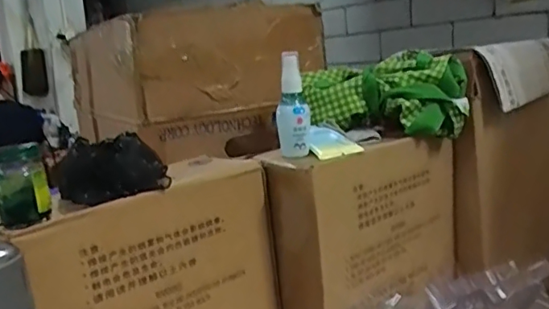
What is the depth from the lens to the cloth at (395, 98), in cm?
75.5
